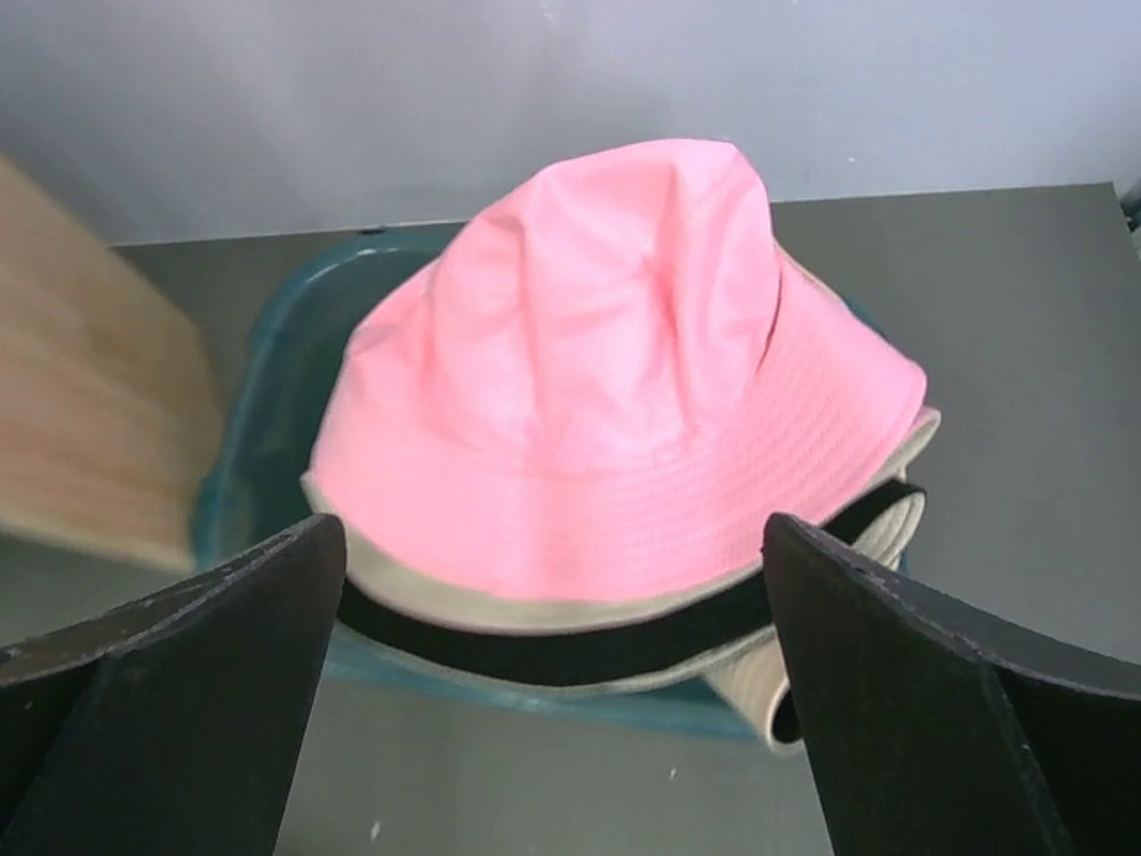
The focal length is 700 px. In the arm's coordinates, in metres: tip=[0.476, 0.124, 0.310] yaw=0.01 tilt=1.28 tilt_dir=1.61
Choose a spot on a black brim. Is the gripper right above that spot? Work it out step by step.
Black brim: pixel (589, 651)
Going straight down, the gripper lands at: (588, 642)
Gap right in the image ≈ 0.000 m
Gap up in the image ≈ -0.004 m
Image right, in the arm's axes = (cos(yaw), sin(yaw)) = (cos(0.01), sin(0.01)) = (1.000, 0.010)
Image up, in the arm's axes = (-sin(yaw), cos(yaw)) = (-0.010, 1.000)
Move = gap right × image right + gap up × image up = 0.000 × (1.000, 0.010) + (-0.004) × (-0.010, 1.000) = (0.000, -0.004) m
New position = tip + move = (0.476, 0.124) + (0.000, -0.004) = (0.476, 0.120) m
Length of the move = √(0.000² + (-0.004)²) = 0.004 m
Lined up (within 0.02 m)? 0.004 < 0.02, so yes
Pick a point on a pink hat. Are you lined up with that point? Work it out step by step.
Pink hat: pixel (624, 375)
Going straight down, the gripper lands at: (588, 642)
Gap right in the image ≈ 0.020 m
Gap up in the image ≈ 0.116 m
Image right, in the arm's axes = (cos(yaw), sin(yaw)) = (cos(0.01), sin(0.01)) = (1.000, 0.010)
Image up, in the arm's axes = (-sin(yaw), cos(yaw)) = (-0.010, 1.000)
Move = gap right × image right + gap up × image up = 0.020 × (1.000, 0.010) + 0.116 × (-0.010, 1.000) = (0.019, 0.116) m
New position = tip + move = (0.476, 0.124) + (0.019, 0.116) = (0.495, 0.240) m
Length of the move = √(0.019² + 0.116²) = 0.118 m
Lined up (within 0.02 m)? 0.118 ≥ 0.02, so no
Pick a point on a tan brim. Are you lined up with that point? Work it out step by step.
Tan brim: pixel (419, 594)
Going straight down, the gripper lands at: (588, 642)
Gap right in the image ≈ -0.086 m
Gap up in the image ≈ 0.026 m
Image right, in the arm's axes = (cos(yaw), sin(yaw)) = (cos(0.01), sin(0.01)) = (1.000, 0.010)
Image up, in the arm's axes = (-sin(yaw), cos(yaw)) = (-0.010, 1.000)
Move = gap right × image right + gap up × image up = -0.086 × (1.000, 0.010) + 0.026 × (-0.010, 1.000) = (-0.086, 0.025) m
New position = tip + move = (0.476, 0.124) + (-0.086, 0.025) = (0.390, 0.149) m
Length of the move = √((-0.086)² + 0.025²) = 0.090 m
Lined up (within 0.02 m)? 0.090 ≥ 0.02, so no
